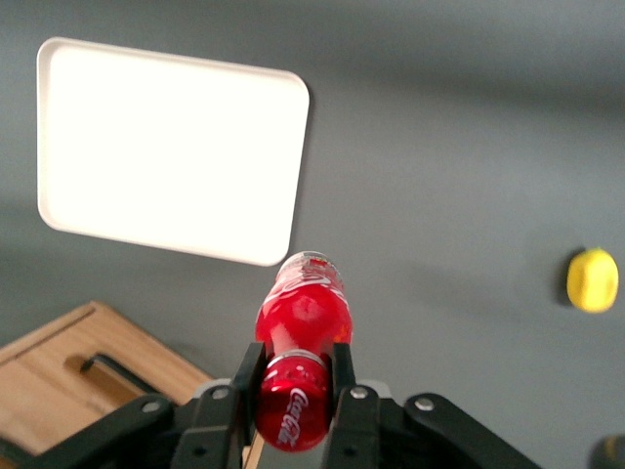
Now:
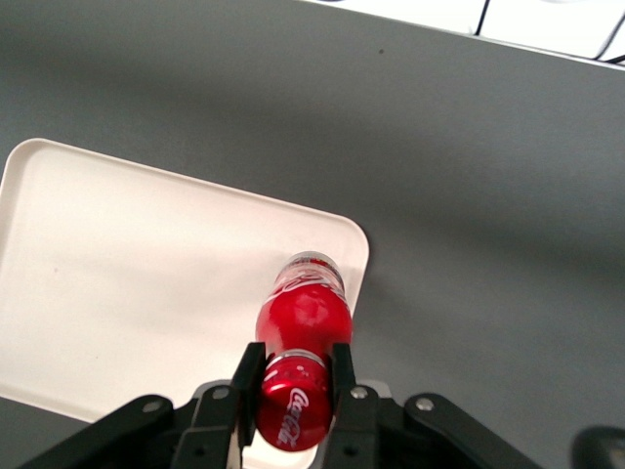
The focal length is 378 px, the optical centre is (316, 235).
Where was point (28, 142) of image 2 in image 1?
[48, 43]
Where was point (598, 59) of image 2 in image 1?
out of view
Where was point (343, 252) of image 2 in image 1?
[290, 101]
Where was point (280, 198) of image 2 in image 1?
[240, 66]
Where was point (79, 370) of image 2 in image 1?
[118, 209]
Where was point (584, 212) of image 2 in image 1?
[467, 51]
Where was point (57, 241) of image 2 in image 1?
[85, 117]
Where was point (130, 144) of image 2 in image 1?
[124, 35]
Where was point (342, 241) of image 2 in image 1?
[288, 93]
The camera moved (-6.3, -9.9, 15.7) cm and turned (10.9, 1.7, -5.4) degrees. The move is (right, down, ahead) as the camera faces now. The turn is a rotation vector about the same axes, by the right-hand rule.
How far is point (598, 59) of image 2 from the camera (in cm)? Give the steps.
In image 1: out of view, so can't triangulate
Depth ≈ 36.2 cm
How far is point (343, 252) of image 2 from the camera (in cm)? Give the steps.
In image 1: (290, 101)
Lens distortion: small
With the camera's turn undone = (290, 101) rotated by (-10.9, -1.7, 5.4) degrees = (289, 175)
Shift in y = 175 - 252 = -77 px
Pixels from centre = 175 - 235 = -60 px
Depth = (focal length × move down - pixels from centre × move ahead) / shift = (378 × (-9.9) - (-60) × 15.7) / (-77) = (-3742.2 - (-942)) / (-77) = -2800.2 / (-77) = 36.4 cm
